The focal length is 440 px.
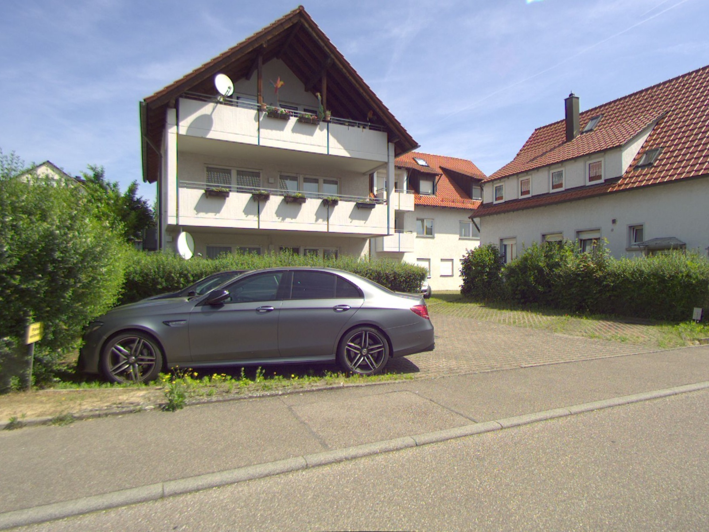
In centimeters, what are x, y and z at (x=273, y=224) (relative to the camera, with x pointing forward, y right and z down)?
(1503, -276, -137)

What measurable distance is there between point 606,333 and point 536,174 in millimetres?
11623

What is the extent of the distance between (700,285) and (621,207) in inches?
213

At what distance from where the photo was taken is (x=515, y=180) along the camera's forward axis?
20.6m

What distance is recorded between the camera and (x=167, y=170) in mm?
13602

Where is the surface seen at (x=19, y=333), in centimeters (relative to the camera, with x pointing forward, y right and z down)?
(501, -374, 72)

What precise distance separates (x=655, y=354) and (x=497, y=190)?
15.4 metres

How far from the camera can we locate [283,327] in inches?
227

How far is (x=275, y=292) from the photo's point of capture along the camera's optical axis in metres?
5.75

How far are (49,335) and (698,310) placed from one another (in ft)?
46.5

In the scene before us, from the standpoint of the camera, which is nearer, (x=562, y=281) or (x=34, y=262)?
(x=34, y=262)

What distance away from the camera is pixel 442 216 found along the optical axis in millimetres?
32539

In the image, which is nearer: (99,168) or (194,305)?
(194,305)

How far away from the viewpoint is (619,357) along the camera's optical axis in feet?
23.4

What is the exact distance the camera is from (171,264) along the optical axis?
1311 centimetres

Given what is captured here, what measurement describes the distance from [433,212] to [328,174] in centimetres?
1539

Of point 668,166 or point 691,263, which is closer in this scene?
point 691,263

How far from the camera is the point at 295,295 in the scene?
5877mm

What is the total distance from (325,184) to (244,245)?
430 centimetres

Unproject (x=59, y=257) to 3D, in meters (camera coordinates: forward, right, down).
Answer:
(5.00, -3.29, -0.09)

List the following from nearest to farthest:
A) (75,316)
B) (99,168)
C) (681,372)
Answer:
1. (75,316)
2. (681,372)
3. (99,168)

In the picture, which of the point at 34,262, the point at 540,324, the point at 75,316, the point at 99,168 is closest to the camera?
the point at 34,262

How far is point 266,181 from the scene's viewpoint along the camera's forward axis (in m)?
17.2
